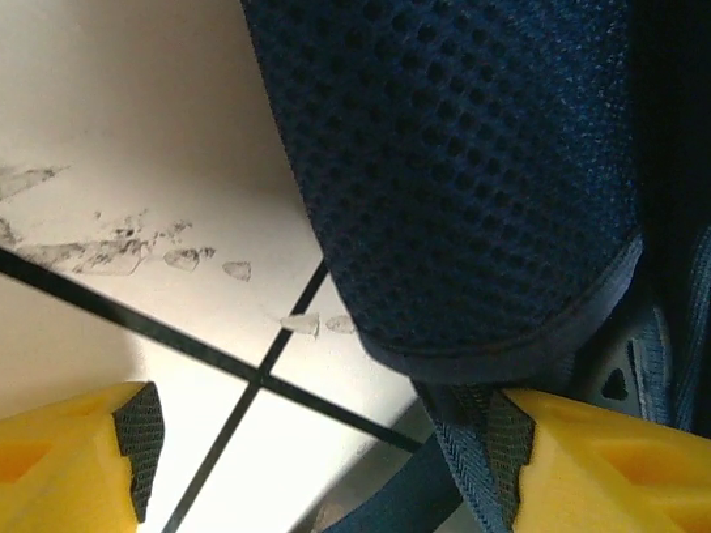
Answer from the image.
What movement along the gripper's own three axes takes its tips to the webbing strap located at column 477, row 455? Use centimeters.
2.8 centimetres to the right, 0.9 centimetres down, 0.3 centimetres back
